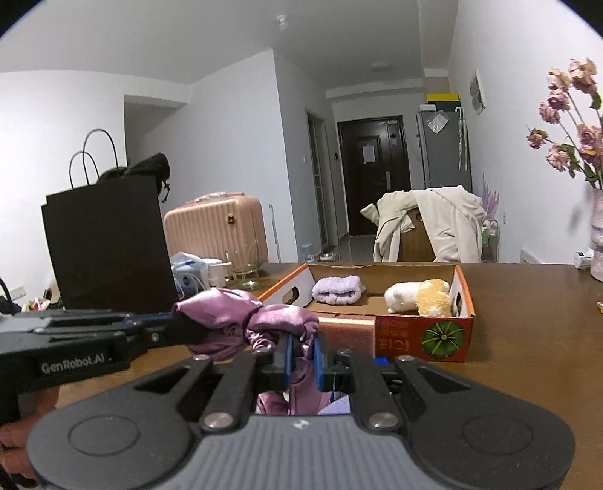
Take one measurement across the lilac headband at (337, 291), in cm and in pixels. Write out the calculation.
Physical size: about 6.3 cm
Endpoints: (336, 276), (339, 305)
Size in pixels = sqrt((339 - 336)^2 + (305 - 276)^2) = 29 px
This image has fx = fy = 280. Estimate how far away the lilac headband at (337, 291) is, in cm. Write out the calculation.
Distance = focal length * physical size / size in pixels = 280 * 6.3 / 29 = 60.8 cm
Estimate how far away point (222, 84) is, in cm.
279.6
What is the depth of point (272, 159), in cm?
291.5
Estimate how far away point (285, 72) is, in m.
2.77
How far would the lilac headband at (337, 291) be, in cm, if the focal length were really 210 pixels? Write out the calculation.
Distance = focal length * physical size / size in pixels = 210 * 6.3 / 29 = 45.6 cm
